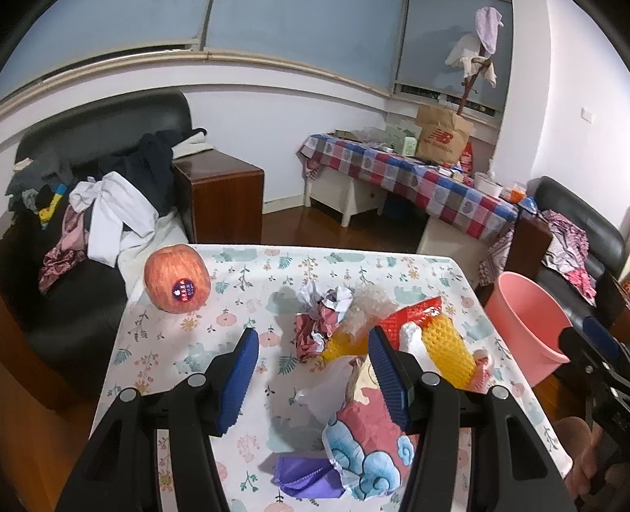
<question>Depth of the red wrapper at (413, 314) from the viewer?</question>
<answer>That's 0.236 m.</answer>
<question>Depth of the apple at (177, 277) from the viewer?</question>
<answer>That's 0.227 m.</answer>
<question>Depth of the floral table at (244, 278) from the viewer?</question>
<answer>That's 0.327 m.</answer>
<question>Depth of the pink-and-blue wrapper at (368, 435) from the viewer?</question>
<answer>That's 0.122 m.</answer>
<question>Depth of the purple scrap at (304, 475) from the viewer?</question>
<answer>That's 0.124 m.</answer>
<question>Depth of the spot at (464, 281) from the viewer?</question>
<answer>That's 0.379 m.</answer>
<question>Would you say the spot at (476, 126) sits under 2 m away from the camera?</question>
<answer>yes</answer>
